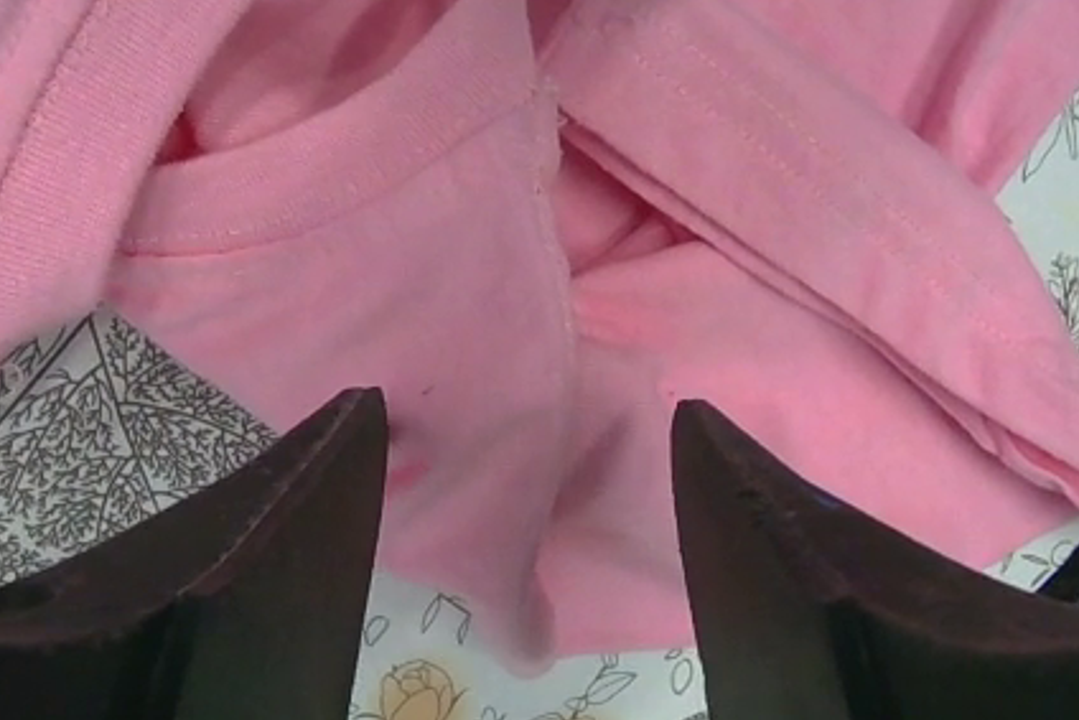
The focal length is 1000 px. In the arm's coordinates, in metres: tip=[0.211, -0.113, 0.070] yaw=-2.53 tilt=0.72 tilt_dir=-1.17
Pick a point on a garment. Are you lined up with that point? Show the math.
Garment: at (675, 141)
Going straight down, the gripper lands at: (518, 405)
Offset right in the image ~ 0.030 m
Offset up in the image ~ 0.040 m
Image right, in the arm's axes = (cos(yaw), sin(yaw)) = (cos(-2.53), sin(-2.53)) = (-0.819, -0.574)
Image up, in the arm's axes = (-sin(yaw), cos(yaw)) = (0.574, -0.819)
Move = offset right * image right + offset up * image up = 0.030 * (-0.819, -0.574) + 0.040 * (0.574, -0.819) = (-0.002, -0.050) m
Target = tip + move = (0.211, -0.113) + (-0.002, -0.050) = (0.209, -0.163) m
Length of the move = sqrt((-0.002)**2 + (-0.050)**2) = 0.050 m
Lined up (within 0.02 m)? 0.050 >= 0.02, so no
